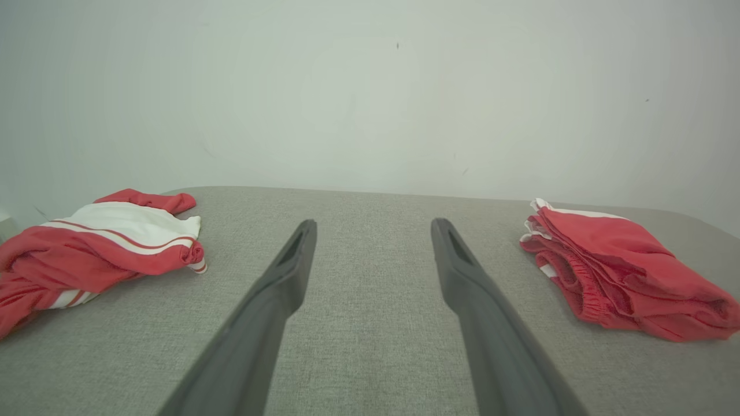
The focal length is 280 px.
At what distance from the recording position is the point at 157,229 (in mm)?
284

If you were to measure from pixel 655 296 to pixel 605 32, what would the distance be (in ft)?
1.969

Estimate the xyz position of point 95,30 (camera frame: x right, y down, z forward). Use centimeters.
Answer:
(-55.4, -38.1, 52.0)

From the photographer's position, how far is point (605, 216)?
13.29 inches

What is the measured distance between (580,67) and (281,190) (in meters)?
0.664

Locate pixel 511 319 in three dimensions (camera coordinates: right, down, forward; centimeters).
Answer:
(3.4, 2.4, 6.8)

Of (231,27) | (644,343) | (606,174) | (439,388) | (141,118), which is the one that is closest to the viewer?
(439,388)

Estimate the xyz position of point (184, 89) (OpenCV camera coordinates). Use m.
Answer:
(-0.397, -0.277, 0.577)

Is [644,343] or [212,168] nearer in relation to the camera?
[644,343]

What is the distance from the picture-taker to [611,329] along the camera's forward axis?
0.254 metres

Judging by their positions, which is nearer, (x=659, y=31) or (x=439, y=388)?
(x=439, y=388)

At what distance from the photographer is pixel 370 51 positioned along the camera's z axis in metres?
0.558

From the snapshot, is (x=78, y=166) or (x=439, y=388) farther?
(x=78, y=166)

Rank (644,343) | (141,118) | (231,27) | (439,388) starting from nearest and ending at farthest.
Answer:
(439,388), (644,343), (231,27), (141,118)

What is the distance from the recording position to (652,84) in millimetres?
590

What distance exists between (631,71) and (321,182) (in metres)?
0.727

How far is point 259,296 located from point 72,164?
90.9 cm

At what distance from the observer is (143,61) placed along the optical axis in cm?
55.0

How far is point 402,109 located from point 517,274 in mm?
436

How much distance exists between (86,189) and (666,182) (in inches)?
58.50

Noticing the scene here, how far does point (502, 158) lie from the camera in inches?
26.10

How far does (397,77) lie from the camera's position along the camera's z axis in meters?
0.581

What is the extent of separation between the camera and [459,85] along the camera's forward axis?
59.0 centimetres
